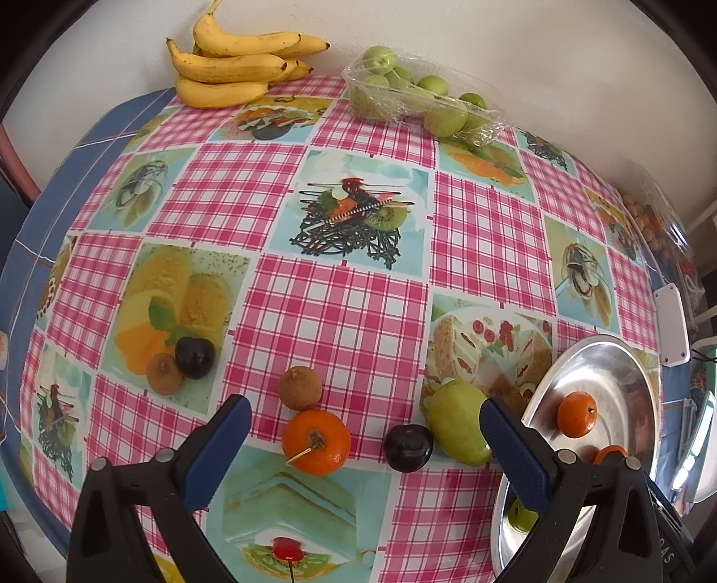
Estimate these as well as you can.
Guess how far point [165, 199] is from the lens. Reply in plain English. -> I'd say 19.4 cm.
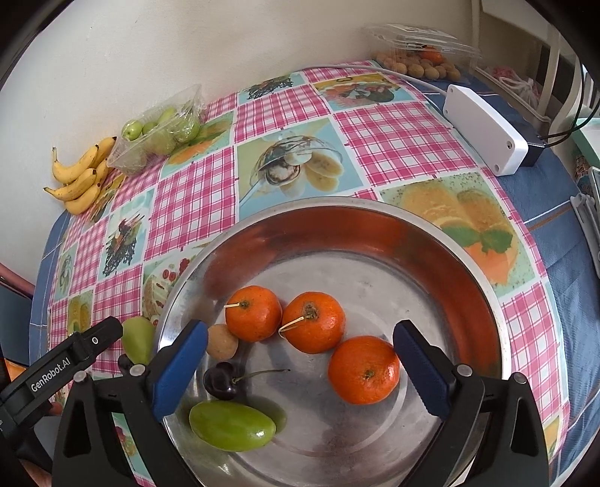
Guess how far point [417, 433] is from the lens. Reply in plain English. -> I'd say 10.0 cm.
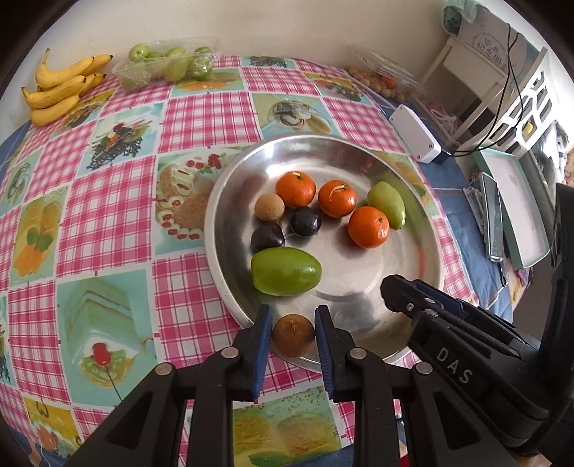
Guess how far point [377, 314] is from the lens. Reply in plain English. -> I'd say 19.1 cm.
